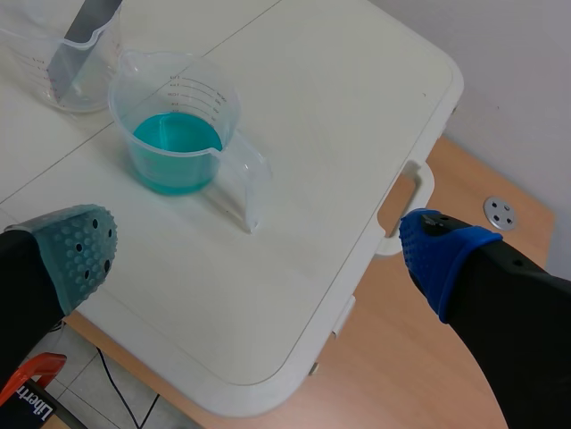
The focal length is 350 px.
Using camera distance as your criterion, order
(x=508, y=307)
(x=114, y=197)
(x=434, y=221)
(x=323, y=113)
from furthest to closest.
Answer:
(x=323, y=113) > (x=114, y=197) > (x=434, y=221) > (x=508, y=307)

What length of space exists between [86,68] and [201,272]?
0.195 meters

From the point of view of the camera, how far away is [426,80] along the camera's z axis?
485 mm

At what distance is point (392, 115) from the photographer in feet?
1.441

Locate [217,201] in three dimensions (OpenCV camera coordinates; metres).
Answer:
(-0.069, -0.010, 0.331)

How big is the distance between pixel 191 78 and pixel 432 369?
0.488 m

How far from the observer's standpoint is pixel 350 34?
482 mm

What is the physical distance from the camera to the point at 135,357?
0.262m

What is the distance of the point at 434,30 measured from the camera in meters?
0.615

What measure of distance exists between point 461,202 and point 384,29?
0.329 m

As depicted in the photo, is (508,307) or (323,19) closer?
(508,307)

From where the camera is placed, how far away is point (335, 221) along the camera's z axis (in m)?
0.357

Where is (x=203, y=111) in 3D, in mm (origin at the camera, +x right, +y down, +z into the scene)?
(-78, -91, 315)

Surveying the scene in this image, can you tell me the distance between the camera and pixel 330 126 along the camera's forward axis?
406mm

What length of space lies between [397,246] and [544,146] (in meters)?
0.459

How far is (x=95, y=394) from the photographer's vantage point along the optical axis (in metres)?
1.001

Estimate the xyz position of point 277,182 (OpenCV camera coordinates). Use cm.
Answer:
(-1.3, -3.0, 35.6)

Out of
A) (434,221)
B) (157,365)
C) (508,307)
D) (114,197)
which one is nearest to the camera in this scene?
(508,307)

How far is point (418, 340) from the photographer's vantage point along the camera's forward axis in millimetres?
504

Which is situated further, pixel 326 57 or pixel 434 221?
pixel 326 57

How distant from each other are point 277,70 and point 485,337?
40.0 cm

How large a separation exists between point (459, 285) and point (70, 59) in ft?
1.041

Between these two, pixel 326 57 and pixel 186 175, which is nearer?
pixel 186 175
